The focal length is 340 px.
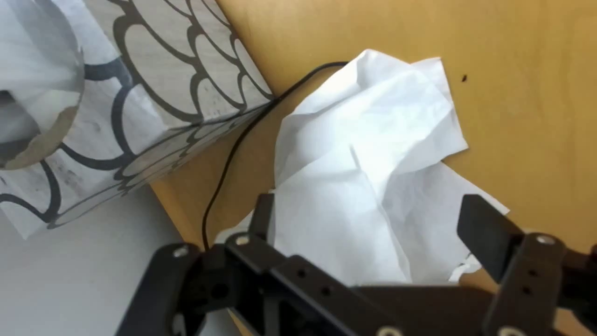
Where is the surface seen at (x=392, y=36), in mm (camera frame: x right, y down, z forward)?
(60, -87, 223)

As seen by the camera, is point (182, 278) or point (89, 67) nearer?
point (182, 278)

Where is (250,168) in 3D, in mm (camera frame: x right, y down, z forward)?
(-40, -1, 276)

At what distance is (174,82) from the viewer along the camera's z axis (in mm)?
152

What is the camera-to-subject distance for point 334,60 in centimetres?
23.6

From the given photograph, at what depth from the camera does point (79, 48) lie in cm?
13.1

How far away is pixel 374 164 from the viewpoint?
0.188 m

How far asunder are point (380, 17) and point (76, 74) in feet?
0.578

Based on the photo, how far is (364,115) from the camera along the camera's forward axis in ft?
0.701

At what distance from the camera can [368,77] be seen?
0.223m

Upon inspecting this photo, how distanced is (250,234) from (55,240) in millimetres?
215

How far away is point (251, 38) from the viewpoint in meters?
0.245

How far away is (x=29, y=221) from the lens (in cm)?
16.8

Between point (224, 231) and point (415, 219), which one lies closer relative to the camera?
point (415, 219)

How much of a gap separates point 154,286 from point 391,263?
12.5 cm

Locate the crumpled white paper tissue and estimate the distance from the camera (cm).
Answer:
(354, 154), 19.3 cm

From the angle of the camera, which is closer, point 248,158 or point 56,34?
point 56,34

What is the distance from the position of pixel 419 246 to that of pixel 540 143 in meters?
0.101
